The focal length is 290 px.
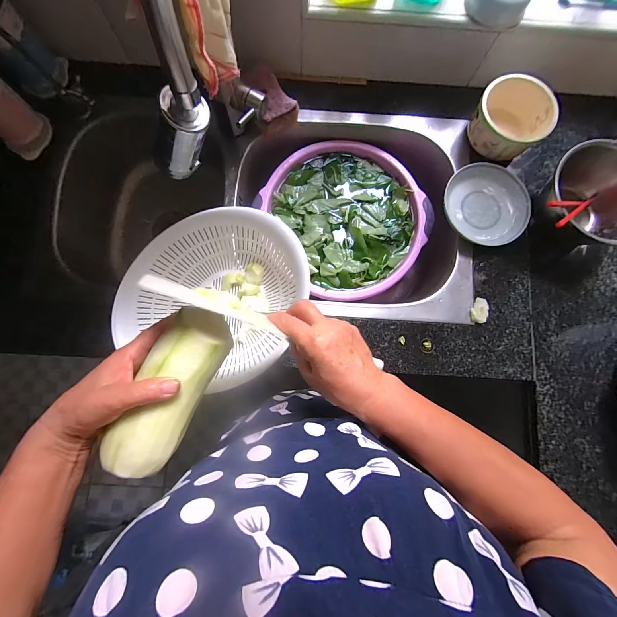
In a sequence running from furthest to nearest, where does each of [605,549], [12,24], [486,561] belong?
[12,24], [605,549], [486,561]

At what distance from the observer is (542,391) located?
1.617ft

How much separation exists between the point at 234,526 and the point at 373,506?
98 millimetres

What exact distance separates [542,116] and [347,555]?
27.93 inches

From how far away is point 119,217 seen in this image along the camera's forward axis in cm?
65.2

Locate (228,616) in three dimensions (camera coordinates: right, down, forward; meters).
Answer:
(-0.046, 0.178, 0.167)

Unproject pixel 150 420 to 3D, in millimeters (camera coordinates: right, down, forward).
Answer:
(-153, 109, 280)

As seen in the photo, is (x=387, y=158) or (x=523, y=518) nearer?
(x=523, y=518)

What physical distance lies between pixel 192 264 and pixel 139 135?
1.237ft

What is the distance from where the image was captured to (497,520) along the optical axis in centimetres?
25.2

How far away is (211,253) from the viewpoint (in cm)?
48.3

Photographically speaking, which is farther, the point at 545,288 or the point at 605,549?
the point at 545,288

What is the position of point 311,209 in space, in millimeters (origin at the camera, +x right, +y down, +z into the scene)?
(7, -202, 589)

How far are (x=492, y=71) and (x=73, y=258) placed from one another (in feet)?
2.942

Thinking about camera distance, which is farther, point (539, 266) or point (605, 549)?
point (539, 266)

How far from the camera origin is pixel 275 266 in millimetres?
488

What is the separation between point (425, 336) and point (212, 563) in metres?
0.431

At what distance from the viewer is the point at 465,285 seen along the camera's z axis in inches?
20.19

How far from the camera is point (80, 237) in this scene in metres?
0.592

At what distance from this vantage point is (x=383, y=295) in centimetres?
69.5

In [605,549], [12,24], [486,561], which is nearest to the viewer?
[486,561]

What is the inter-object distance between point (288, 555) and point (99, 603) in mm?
114

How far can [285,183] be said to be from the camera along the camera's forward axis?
601 mm
